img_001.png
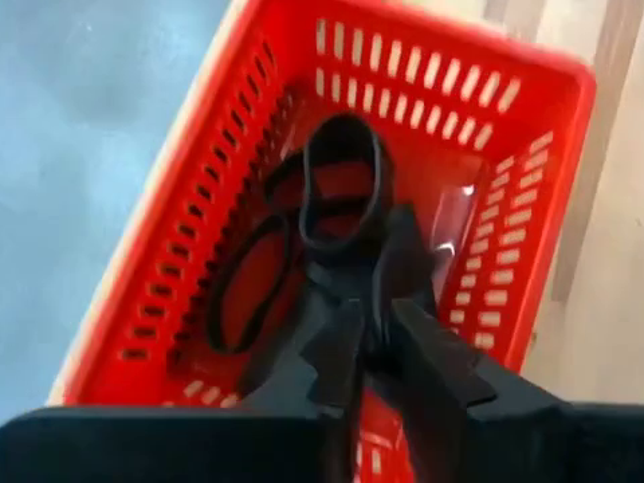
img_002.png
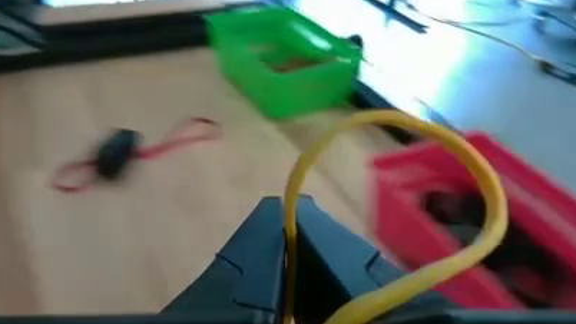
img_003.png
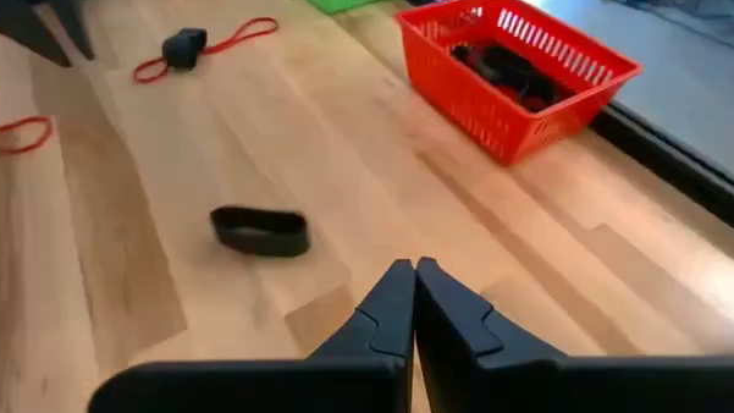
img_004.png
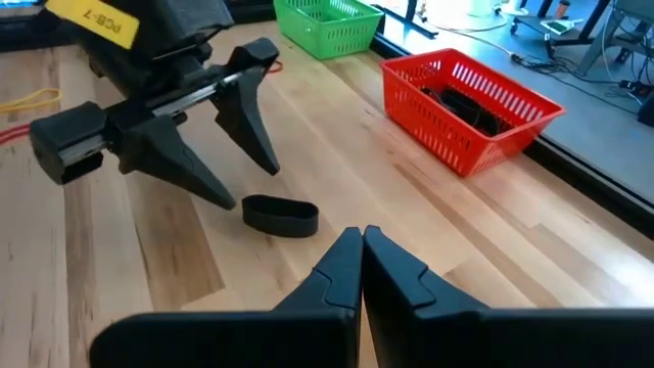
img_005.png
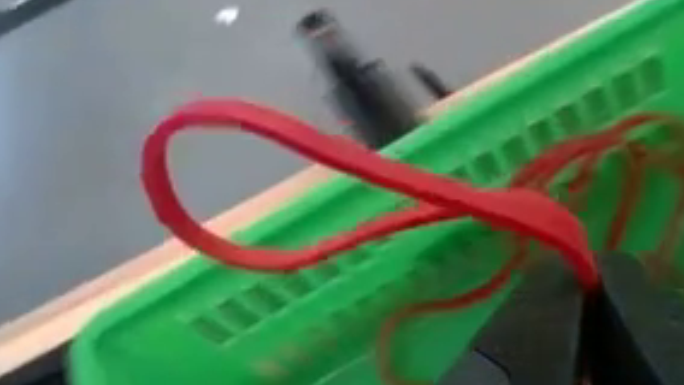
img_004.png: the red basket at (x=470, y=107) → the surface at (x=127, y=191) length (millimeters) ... 346
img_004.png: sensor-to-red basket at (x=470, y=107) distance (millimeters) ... 364
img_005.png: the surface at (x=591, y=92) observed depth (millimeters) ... 155
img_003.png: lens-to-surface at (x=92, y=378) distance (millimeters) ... 194
